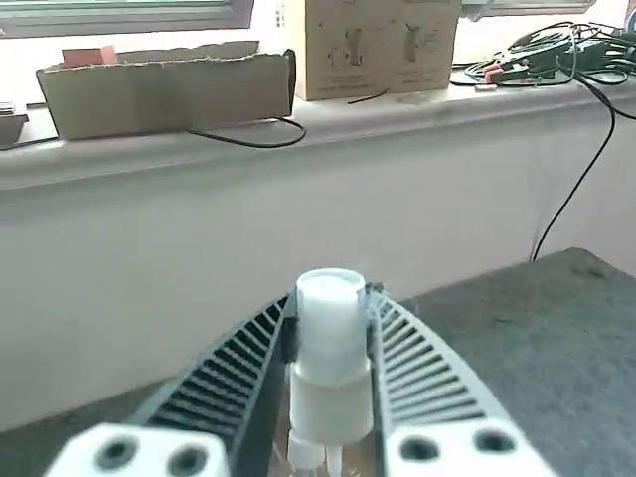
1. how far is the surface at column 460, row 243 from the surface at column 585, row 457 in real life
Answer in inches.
11.4 in.
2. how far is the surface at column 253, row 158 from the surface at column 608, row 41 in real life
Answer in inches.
21.4 in.
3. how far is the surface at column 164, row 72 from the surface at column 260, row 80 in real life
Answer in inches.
2.8 in.
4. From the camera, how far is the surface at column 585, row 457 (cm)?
38.5 cm.
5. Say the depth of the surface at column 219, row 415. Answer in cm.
8.8 cm.
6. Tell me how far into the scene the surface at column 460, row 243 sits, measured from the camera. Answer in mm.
606 mm.
